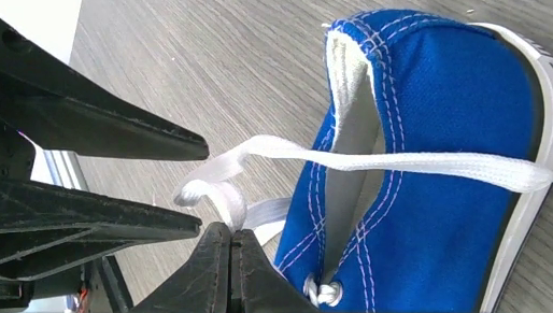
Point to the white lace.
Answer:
(428,167)

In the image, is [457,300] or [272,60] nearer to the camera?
[457,300]

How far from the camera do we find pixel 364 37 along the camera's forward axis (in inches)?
5.10

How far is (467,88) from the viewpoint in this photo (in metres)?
0.136

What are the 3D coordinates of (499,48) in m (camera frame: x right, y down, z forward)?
(0.066, -0.032, 0.144)

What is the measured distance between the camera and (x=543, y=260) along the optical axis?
0.533 ft

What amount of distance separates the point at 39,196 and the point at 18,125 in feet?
0.134

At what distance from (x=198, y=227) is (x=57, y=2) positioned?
1.877 feet

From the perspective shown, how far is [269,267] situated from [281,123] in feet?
0.561

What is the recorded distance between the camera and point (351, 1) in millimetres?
233

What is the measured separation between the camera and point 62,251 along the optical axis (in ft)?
0.587

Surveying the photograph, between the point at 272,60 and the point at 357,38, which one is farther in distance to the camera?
the point at 272,60

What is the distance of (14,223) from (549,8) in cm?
18.7

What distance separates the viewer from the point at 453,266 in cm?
15.3

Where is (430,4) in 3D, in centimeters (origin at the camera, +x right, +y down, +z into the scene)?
(6.3, -6.2, 20.0)

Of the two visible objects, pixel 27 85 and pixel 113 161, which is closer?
pixel 27 85

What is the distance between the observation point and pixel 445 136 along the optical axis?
14.1cm

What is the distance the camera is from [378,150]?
0.157m
